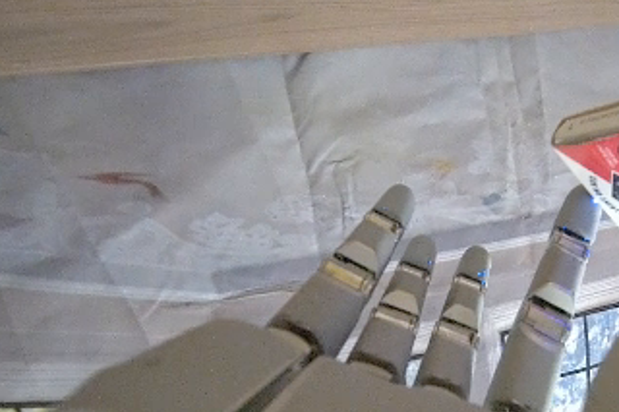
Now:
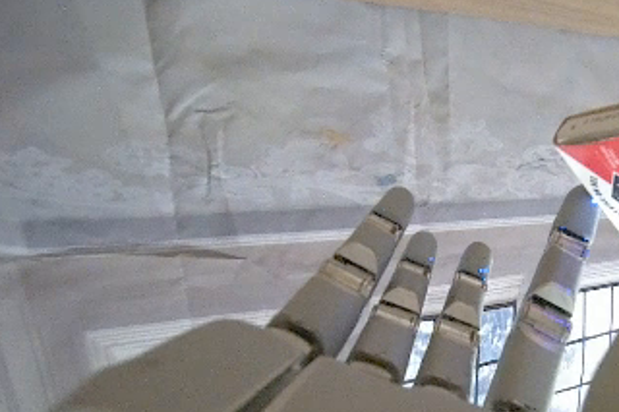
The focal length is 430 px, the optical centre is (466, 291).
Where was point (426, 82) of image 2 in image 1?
[520, 101]
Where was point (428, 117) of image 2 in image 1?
[525, 133]
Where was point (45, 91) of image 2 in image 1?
[222, 167]
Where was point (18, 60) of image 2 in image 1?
[203, 146]
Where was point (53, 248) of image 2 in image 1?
[234, 292]
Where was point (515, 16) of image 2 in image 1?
[602, 22]
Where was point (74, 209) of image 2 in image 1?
[247, 259]
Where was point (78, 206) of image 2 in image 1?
[249, 255]
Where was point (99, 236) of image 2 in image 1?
[266, 279]
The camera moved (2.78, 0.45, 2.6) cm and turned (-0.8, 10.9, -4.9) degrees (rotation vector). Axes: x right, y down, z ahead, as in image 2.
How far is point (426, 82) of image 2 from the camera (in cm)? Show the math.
Match in image 1: (520, 101)
Lens distortion: small, but non-square pixels can throw off triangulation
Estimated depth ≈ 45.2 cm
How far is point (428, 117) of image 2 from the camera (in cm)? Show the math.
Match in image 1: (525, 133)
Lens distortion: small, but non-square pixels can throw off triangulation
Estimated depth ≈ 45.7 cm
